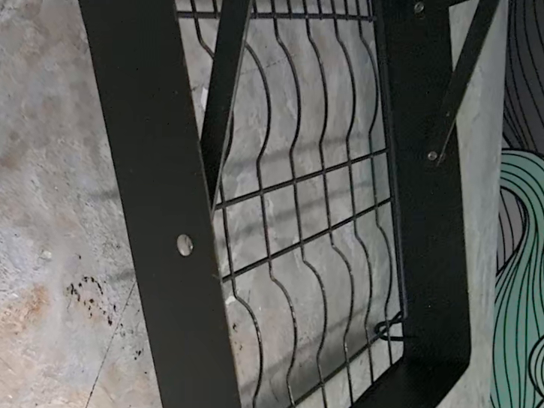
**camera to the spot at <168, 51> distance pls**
About 191 mm.

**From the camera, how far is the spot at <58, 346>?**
About 208 mm.

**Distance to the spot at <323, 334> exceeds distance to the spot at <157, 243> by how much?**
About 179 mm.

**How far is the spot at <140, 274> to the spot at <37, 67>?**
About 97 mm.

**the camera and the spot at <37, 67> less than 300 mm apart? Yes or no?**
Yes.

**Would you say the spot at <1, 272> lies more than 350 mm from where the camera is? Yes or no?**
No.

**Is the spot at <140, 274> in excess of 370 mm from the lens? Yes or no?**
No.

